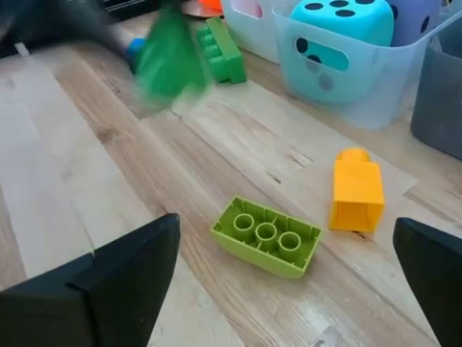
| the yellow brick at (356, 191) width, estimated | 1.3 in |
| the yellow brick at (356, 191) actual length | 2.4 in |
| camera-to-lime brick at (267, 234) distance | 7.9 in |
